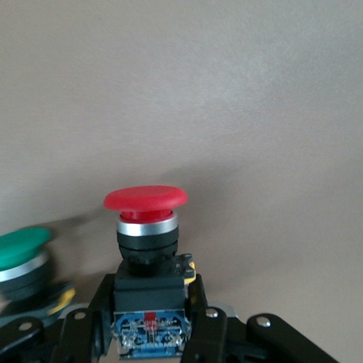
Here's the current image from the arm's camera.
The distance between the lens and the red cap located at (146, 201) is 13cm.
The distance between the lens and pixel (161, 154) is 17cm.
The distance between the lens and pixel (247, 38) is 16cm.
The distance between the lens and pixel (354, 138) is 17cm.
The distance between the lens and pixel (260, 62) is 16cm.
